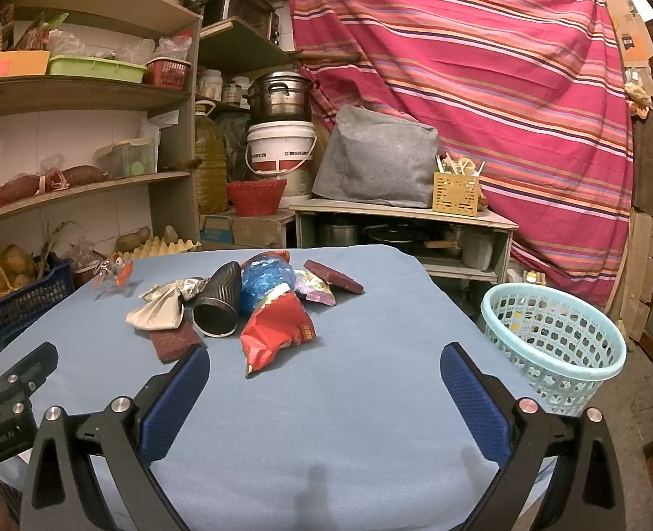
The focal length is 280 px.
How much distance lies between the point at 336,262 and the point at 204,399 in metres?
0.392

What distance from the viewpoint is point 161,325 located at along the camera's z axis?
28.9cm

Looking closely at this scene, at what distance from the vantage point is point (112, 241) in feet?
2.650

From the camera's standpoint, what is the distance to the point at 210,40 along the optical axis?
0.758m

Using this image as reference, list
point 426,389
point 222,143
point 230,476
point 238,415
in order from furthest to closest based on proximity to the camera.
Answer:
point 222,143 → point 426,389 → point 238,415 → point 230,476

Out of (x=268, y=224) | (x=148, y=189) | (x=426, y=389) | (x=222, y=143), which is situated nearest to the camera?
(x=426, y=389)

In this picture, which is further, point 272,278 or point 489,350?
point 272,278

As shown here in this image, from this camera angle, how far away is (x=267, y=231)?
0.871m

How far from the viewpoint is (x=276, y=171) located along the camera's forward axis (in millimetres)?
1089

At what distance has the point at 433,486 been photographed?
5.15 inches

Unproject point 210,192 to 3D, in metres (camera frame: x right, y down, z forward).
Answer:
(-0.468, -0.298, 1.043)

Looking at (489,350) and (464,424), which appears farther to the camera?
(489,350)

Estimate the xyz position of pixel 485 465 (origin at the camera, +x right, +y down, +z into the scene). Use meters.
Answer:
(0.114, 0.141, 0.137)

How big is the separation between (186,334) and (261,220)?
63.0cm

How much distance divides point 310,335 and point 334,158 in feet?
2.985

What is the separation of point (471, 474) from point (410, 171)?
0.894m

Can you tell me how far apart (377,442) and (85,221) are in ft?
3.396

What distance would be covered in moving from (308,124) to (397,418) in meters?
1.147

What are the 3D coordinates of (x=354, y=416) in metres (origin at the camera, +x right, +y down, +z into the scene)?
(0.023, 0.120, 0.200)

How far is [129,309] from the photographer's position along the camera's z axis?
362mm

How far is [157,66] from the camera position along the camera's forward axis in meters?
0.596

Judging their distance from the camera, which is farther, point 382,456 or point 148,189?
point 148,189

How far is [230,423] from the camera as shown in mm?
188
